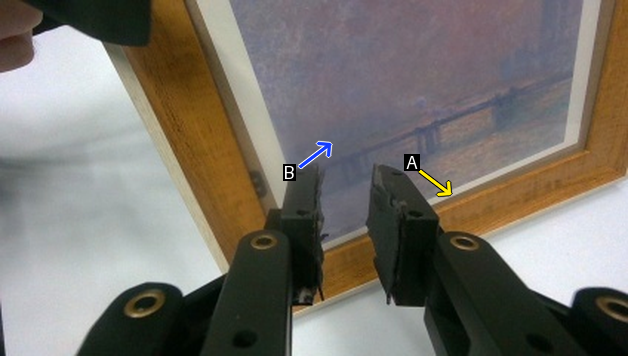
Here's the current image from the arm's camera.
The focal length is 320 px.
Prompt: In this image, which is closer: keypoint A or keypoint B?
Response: keypoint B

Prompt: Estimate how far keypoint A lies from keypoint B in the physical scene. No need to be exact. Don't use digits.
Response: ninety-three millimetres

